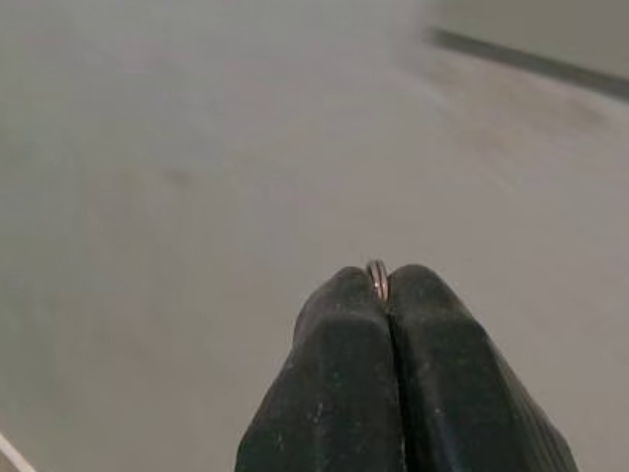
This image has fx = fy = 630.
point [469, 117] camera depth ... 315 mm
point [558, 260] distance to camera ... 302 mm
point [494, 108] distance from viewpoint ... 305 mm
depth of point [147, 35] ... 469 mm
